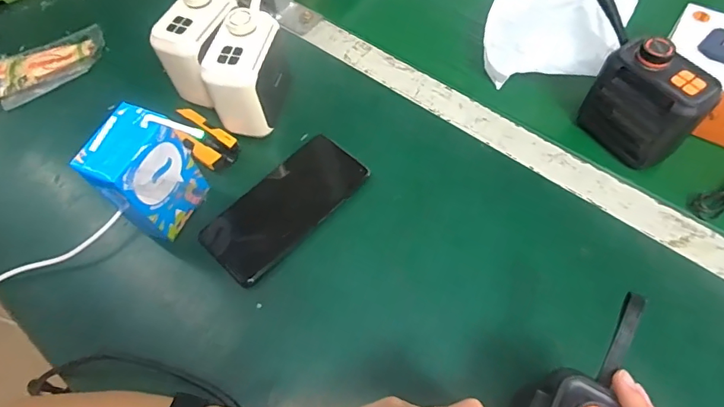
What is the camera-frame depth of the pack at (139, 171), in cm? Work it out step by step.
Edges: (102, 123), (199, 205)
Actual span across the view ≈ 10.6 cm
Apparent span = √((199 − 102)² + (205 − 123)²) = 127 px
Focal length ≈ 460 px
Distance = focal length × actual span ÷ apparent span = 460 × 10.6 ÷ 127 = 38.4 cm
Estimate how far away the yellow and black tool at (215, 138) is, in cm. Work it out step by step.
Edges: (175, 112), (238, 153)
Actual span across the view ≈ 7.5 cm
Apparent span = √((238 − 175)² + (153 − 112)²) = 75 px
Distance = focal length × actual span ÷ apparent span = 460 × 7.5 ÷ 75 = 46.0 cm
